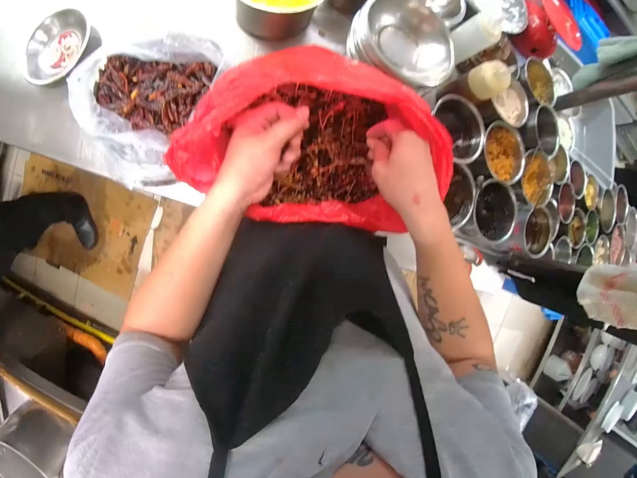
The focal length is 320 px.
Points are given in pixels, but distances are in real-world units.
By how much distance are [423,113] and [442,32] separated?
0.801ft

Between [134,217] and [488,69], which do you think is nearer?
[488,69]

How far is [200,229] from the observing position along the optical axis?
1.073 feet

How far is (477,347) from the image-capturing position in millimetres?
352

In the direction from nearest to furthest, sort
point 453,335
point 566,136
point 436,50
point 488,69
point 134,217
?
point 453,335 → point 488,69 → point 436,50 → point 566,136 → point 134,217

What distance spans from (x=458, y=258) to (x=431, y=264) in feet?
0.122

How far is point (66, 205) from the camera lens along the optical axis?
1073mm

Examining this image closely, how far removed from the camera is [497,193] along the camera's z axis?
0.524 m

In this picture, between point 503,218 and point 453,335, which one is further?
point 503,218

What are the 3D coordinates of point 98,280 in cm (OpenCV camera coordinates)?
(-99.6, 21.3, 118.4)

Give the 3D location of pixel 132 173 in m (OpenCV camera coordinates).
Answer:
(-0.279, -0.096, 0.411)

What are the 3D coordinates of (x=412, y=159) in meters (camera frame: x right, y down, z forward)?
(0.109, -0.089, 0.343)

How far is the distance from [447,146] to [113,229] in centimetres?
135.0

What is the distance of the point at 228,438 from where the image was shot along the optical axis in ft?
0.565

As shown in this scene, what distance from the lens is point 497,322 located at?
68.57 inches

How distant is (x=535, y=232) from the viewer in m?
0.556

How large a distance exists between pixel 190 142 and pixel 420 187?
0.845 feet

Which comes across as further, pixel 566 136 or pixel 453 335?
pixel 566 136

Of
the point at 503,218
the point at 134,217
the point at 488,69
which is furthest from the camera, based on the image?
the point at 134,217

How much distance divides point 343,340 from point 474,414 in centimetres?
14.4

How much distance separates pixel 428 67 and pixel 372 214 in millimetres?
281

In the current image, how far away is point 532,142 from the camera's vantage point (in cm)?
51.2

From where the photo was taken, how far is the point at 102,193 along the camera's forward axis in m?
1.112
